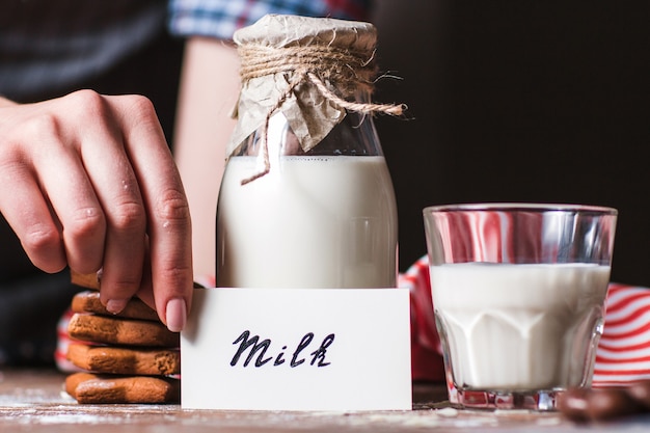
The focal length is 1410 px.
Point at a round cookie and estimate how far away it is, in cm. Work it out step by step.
Pixel: (122, 388)
Endpoints: (65, 386), (180, 390)
Span in pixels = √((180 − 65)² + (390 − 386)²) = 115 px
Actual span ≈ 4.8 cm
Depth = focal length × actual span / span in pixels = 1410 × 4.8 / 115 = 58.9 cm
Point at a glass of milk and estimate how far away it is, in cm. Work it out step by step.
Pixel: (519, 299)
Endpoints: (507, 407), (530, 204)
Span in pixels = √((530 − 507)² + (407 − 204)²) = 204 px
Actual span ≈ 8.1 cm
Depth = focal length × actual span / span in pixels = 1410 × 8.1 / 204 = 56.0 cm
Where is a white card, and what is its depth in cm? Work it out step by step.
Pixel: (297, 349)
Endpoints: (181, 351), (409, 349)
Span in pixels = √((409 − 181)² + (351 − 349)²) = 228 px
Actual span ≈ 9.2 cm
Depth = focal length × actual span / span in pixels = 1410 × 9.2 / 228 = 56.9 cm
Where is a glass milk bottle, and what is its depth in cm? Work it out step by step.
Pixel: (306, 163)
Endpoints: (306, 18), (306, 286)
Span in pixels = 286 − 18 = 268 px
Actual span ≈ 11.1 cm
Depth = focal length × actual span / span in pixels = 1410 × 11.1 / 268 = 58.4 cm
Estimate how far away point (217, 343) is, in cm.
57.8
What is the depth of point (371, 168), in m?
0.597
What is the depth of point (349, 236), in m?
0.586
